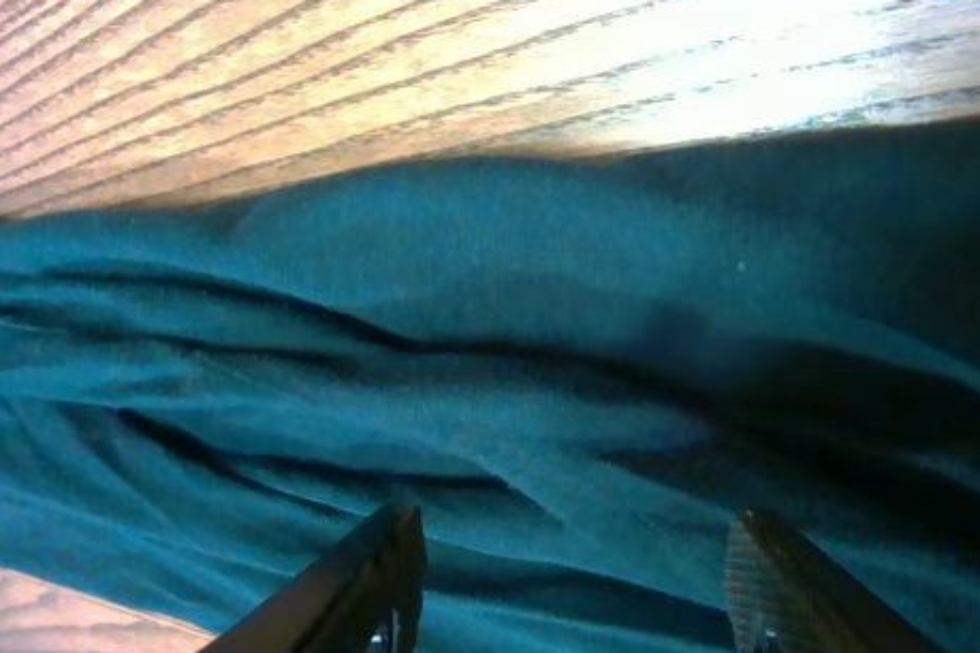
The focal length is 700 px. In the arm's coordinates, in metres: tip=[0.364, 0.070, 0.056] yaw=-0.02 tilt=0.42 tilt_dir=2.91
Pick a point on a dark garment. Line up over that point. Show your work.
Dark garment: pixel (899, 333)
Spot straight below the gripper: (691, 363)
Error right in the picture ≈ 0.040 m
Error up in the picture ≈ 0.015 m
Picture right, in the arm's axes = (cos(yaw), sin(yaw)) = (cos(-0.02), sin(-0.02)) = (1.000, -0.020)
Picture up, in the arm's axes = (-sin(yaw), cos(yaw)) = (0.020, 1.000)
Move = error right × picture right + error up × picture up = 0.040 × (1.000, -0.020) + 0.015 × (0.020, 1.000) = (0.040, 0.014) m
New position = tip + move = (0.364, 0.070) + (0.040, 0.014) = (0.404, 0.084) m
Length of the move = √(0.040² + 0.014²) = 0.042 m
Lined up already (within 0.02 m)? 0.042 ≥ 0.02, so no
